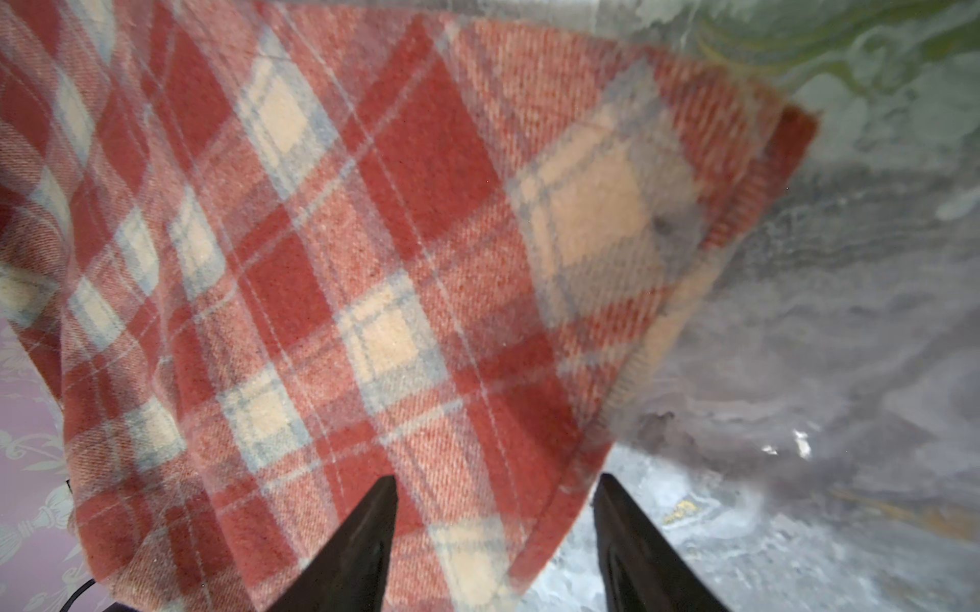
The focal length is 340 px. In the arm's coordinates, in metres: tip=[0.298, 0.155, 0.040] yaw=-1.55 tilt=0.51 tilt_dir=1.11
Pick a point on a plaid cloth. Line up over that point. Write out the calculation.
Plaid cloth: at (359, 232)
Going straight down, the gripper lands at: (524, 443)
Offset right in the picture ≈ -0.065 m
Offset up in the picture ≈ 0.064 m
Picture right, in the arm's axes = (cos(yaw), sin(yaw)) = (cos(-1.55), sin(-1.55)) = (0.021, -1.000)
Picture up, in the arm's axes = (-sin(yaw), cos(yaw)) = (1.000, 0.021)
Move = offset right × picture right + offset up × picture up = -0.065 × (0.021, -1.000) + 0.064 × (1.000, 0.021) = (0.063, 0.066) m
Goal = tip + move = (0.298, 0.155) + (0.063, 0.066) = (0.361, 0.221) m
Length of the move = √(0.063² + 0.066²) = 0.091 m
Lined up already (within 0.02 m)? 0.091 ≥ 0.02, so no
